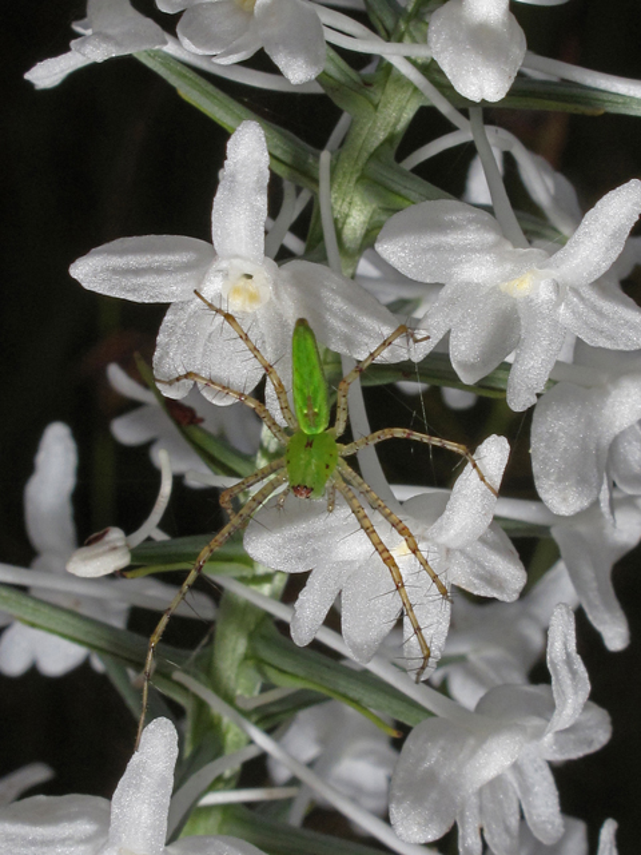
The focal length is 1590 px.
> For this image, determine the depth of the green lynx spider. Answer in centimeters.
7.7 cm.
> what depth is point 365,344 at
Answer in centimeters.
6.6 cm.
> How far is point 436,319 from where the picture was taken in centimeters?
6.6 cm.
